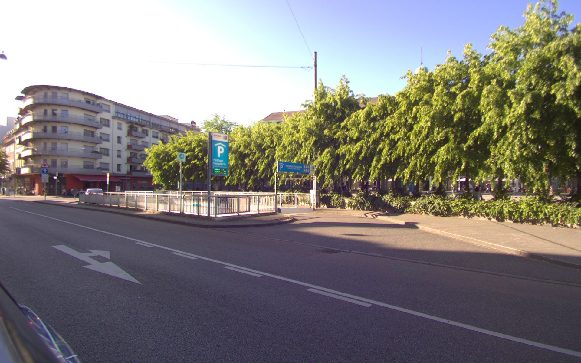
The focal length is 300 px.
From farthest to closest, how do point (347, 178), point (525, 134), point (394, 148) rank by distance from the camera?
1. point (347, 178)
2. point (394, 148)
3. point (525, 134)

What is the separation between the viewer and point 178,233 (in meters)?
10.5

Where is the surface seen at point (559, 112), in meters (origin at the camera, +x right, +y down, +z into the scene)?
(9.38, -2.27, 10.35)

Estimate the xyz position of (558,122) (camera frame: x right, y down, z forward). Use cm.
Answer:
(899, -187, 997)

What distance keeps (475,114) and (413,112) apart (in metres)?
2.42

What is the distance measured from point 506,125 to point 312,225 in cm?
817

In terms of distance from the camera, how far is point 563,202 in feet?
37.9

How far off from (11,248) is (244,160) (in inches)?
854

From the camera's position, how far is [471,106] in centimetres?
1201

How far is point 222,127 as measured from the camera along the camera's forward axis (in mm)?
52860

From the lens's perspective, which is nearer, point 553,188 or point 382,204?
point 553,188

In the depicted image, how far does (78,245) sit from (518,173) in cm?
1461

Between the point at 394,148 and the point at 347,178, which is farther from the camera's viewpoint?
the point at 347,178

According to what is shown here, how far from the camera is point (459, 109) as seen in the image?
42.6ft

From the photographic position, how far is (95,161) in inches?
2237

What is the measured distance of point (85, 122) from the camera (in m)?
53.5

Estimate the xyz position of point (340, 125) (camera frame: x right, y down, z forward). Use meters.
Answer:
(3.52, -3.41, 19.40)

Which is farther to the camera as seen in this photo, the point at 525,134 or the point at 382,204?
the point at 382,204

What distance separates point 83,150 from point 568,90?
181ft

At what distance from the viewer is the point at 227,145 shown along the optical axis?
1481 cm

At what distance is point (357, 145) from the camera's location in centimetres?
1657

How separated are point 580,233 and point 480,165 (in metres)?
3.96

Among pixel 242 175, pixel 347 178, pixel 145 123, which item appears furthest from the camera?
pixel 145 123
